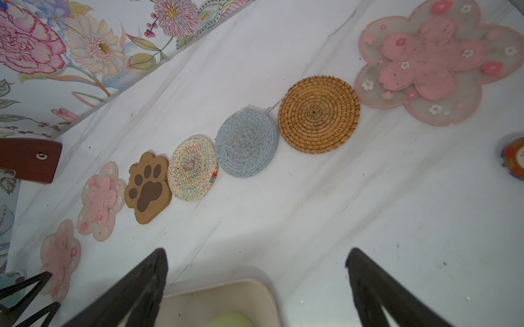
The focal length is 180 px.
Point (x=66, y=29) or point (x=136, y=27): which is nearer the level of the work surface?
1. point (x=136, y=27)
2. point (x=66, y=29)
1. point (x=136, y=27)
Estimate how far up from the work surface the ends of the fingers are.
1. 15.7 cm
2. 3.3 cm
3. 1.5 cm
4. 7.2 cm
1. 15.7 cm
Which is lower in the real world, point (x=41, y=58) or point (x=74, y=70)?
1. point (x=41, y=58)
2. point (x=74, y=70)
2. point (x=74, y=70)
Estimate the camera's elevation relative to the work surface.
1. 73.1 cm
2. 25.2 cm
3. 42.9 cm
2. 25.2 cm
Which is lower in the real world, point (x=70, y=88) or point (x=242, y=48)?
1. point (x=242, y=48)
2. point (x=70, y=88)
1. point (x=242, y=48)
